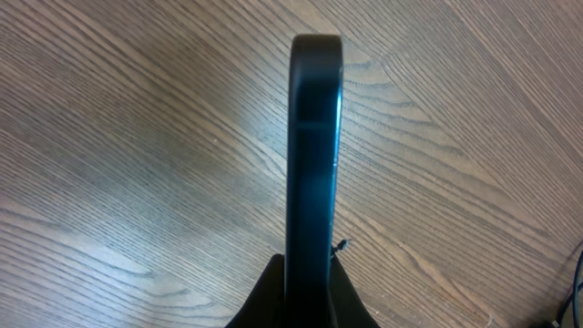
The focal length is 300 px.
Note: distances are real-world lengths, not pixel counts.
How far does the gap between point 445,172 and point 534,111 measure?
0.404 feet

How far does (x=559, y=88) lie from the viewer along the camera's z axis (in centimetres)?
32.7

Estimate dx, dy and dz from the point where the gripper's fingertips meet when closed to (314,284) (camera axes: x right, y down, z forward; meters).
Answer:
(0.006, -0.006, -0.027)

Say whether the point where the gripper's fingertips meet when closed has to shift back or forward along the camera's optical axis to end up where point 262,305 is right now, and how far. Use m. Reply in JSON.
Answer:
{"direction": "back", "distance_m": 0.032}

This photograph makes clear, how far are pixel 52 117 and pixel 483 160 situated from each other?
41.9 centimetres

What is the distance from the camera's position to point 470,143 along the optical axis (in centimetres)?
32.0

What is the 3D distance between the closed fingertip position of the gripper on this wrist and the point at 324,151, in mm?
51

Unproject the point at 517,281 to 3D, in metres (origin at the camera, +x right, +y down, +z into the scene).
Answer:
(0.295, 0.152, 0.383)

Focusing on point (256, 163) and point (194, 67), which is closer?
point (194, 67)

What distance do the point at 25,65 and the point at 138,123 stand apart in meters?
0.088

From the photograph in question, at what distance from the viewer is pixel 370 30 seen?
10.65 inches

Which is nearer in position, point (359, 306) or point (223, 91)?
point (359, 306)

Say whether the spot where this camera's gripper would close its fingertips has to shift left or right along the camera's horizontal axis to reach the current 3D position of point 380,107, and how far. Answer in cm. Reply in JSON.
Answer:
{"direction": "right", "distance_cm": 8.7}

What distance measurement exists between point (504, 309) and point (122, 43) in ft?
1.745

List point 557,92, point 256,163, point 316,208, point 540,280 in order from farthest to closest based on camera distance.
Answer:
point 540,280, point 557,92, point 256,163, point 316,208

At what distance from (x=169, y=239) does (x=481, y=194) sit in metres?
0.341

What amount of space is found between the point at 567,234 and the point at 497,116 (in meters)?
0.206

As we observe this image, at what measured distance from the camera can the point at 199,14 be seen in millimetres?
240

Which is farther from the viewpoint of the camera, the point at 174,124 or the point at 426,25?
the point at 426,25

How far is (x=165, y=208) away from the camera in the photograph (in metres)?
0.270

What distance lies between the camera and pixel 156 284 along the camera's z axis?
11.26 inches

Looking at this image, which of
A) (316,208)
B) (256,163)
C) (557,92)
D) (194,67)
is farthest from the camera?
(557,92)

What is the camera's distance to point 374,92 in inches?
11.22

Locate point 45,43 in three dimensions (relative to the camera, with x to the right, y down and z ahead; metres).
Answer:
(-0.188, -0.093, 0.223)

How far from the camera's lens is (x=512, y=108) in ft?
1.052

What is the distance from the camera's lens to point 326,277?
68 millimetres

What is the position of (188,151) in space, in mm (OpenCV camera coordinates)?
(-93, -12, 263)
